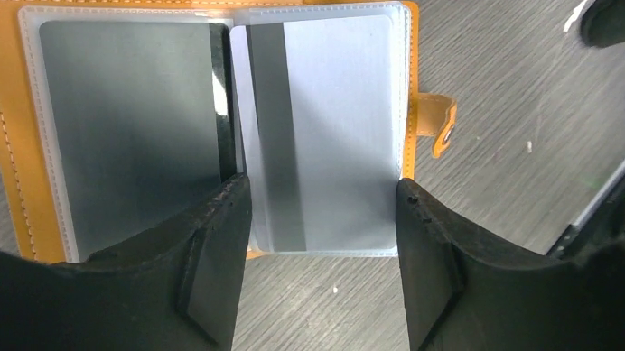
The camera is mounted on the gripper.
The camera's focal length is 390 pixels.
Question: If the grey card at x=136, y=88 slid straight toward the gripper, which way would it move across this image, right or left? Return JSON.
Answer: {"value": "right"}

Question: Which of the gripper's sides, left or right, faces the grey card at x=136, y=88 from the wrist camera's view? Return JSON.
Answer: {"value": "left"}

